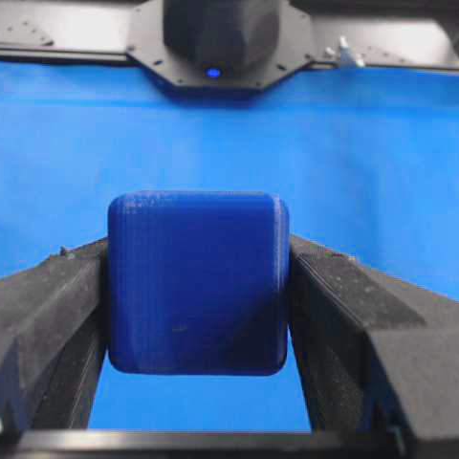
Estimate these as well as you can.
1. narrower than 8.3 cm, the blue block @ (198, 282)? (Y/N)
Y
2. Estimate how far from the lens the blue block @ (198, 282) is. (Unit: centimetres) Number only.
14.0
